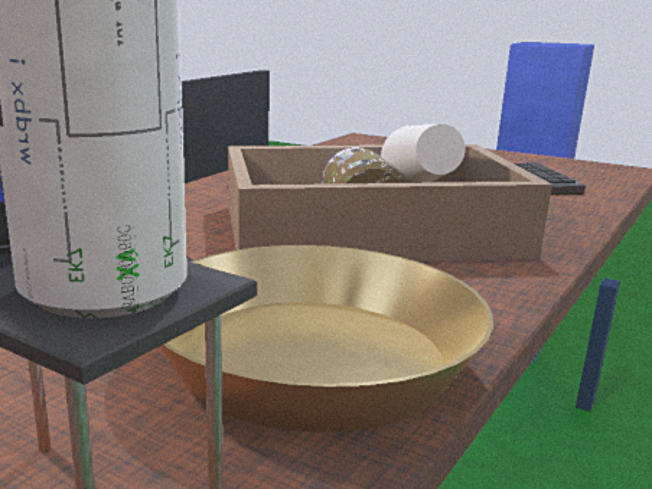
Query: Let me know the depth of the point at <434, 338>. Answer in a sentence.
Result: The point at <434, 338> sits 22 in from the camera.
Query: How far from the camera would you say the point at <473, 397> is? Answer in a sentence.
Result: The camera sees the point at <473, 397> at a depth of 19 in.
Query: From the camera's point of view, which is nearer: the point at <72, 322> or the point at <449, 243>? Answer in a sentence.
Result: Of the point at <72, 322> and the point at <449, 243>, the camera is closer to the point at <72, 322>.
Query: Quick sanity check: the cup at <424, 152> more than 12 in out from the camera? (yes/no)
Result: yes
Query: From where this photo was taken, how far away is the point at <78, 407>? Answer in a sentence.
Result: The camera is separated from the point at <78, 407> by 9 in.
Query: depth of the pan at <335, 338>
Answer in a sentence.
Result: From where the picture was taken, the pan at <335, 338> is about 22 in away.
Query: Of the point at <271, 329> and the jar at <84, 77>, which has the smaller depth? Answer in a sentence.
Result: Measured from the camera, the closer of the point at <271, 329> and the jar at <84, 77> is the jar at <84, 77>.
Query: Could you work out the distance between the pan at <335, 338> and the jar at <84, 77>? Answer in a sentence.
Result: The Euclidean distance from the pan at <335, 338> to the jar at <84, 77> measures 14 in.
